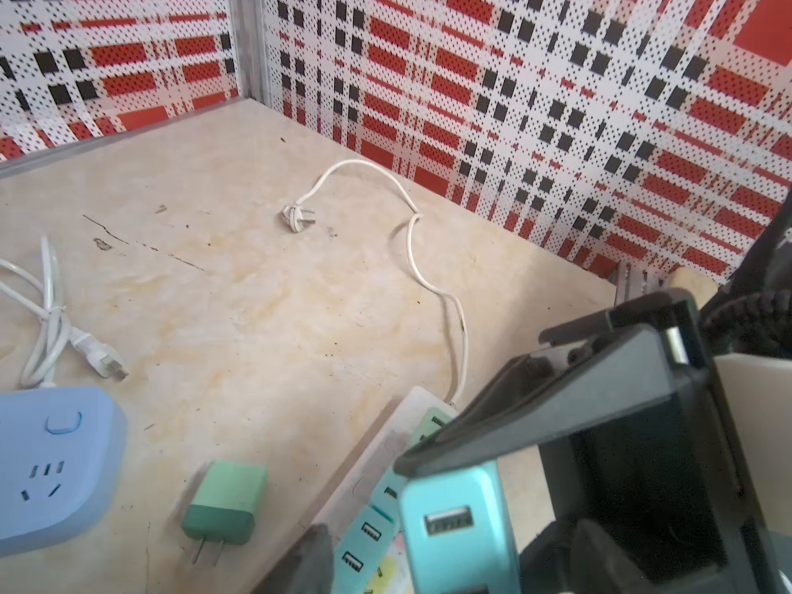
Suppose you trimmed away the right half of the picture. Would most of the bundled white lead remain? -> Yes.
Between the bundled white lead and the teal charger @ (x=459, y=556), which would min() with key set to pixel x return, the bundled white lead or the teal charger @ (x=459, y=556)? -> The bundled white lead.
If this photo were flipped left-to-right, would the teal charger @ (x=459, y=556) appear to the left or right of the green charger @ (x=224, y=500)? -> Left.
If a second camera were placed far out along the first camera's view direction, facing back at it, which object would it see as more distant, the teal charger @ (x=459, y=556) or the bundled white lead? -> The teal charger.
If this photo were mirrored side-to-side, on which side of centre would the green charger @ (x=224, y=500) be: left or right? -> Right.
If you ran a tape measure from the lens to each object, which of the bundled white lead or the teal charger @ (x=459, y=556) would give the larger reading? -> The bundled white lead.
